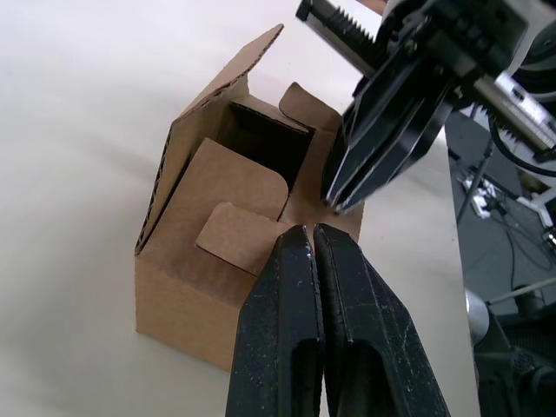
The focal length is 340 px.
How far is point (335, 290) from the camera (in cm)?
6.4
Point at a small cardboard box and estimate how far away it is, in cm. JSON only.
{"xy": [238, 177], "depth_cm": 10.6}
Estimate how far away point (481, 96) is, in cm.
12.9
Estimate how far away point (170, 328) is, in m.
0.121
